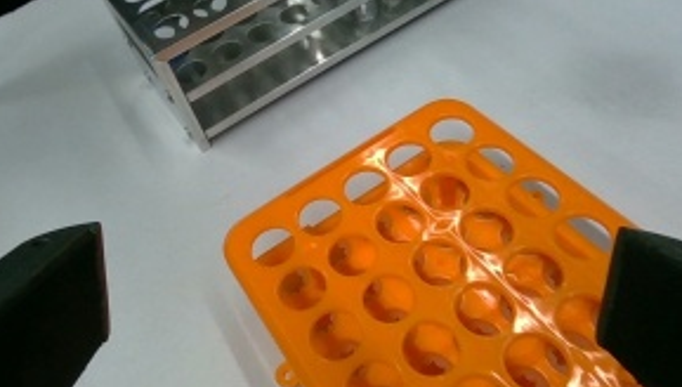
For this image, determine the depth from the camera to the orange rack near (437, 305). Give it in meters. 0.18 metres
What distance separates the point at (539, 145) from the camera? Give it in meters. 0.27 metres
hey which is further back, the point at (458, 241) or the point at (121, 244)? the point at (121, 244)
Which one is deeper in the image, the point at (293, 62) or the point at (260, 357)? the point at (293, 62)
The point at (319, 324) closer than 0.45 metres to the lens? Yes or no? yes
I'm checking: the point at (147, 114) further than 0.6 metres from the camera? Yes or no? no
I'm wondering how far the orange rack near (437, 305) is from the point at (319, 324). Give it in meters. 0.04 metres
